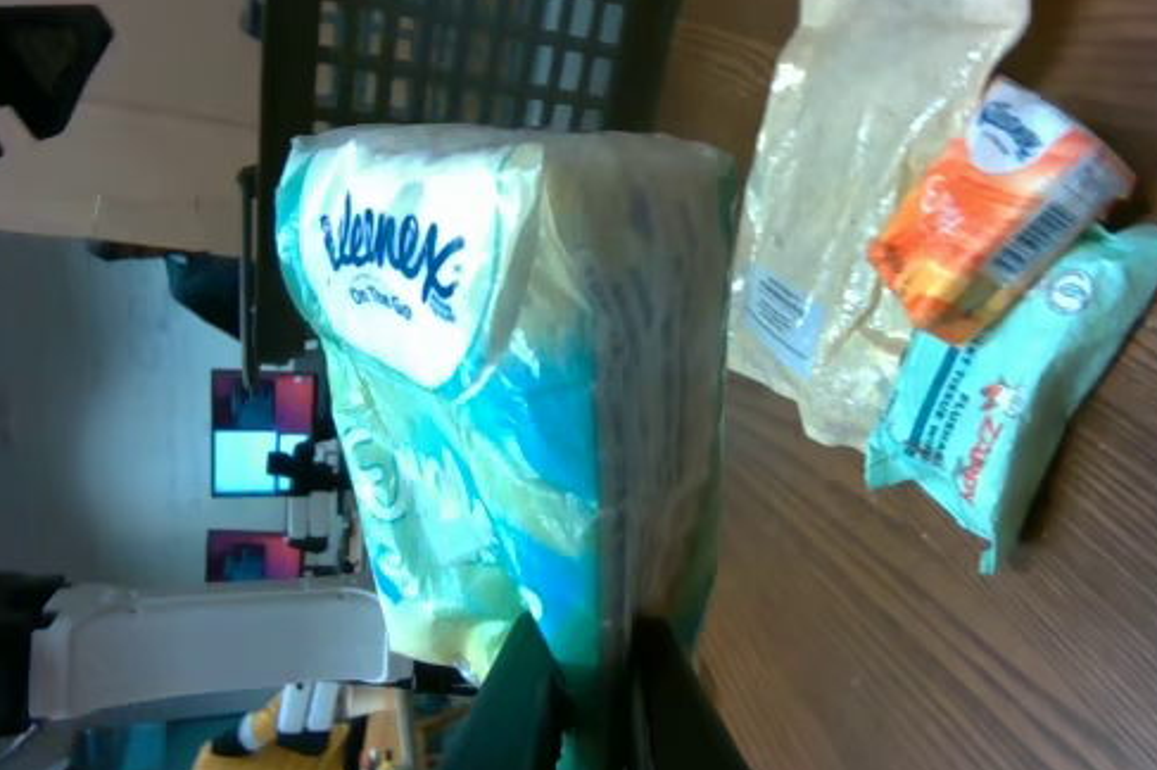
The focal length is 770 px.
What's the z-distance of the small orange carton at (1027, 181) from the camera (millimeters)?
~229mm
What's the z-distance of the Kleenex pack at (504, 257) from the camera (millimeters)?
~72mm
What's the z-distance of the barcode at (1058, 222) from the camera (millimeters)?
~230mm
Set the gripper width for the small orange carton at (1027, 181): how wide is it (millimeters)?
~50mm
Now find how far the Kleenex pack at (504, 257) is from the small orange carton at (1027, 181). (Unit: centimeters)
~21.2cm
